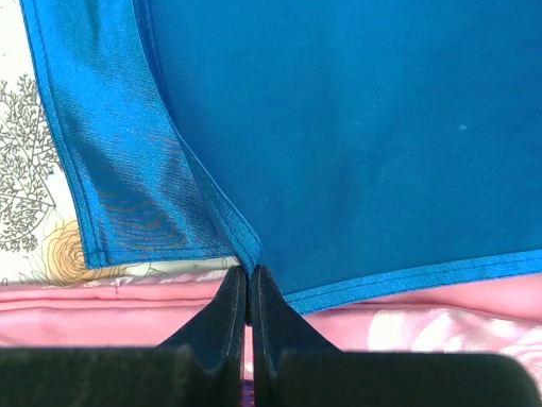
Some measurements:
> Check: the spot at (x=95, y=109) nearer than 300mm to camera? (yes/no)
yes
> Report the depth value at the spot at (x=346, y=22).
166mm
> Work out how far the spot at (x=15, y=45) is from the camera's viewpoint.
185mm
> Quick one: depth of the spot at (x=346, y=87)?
170mm
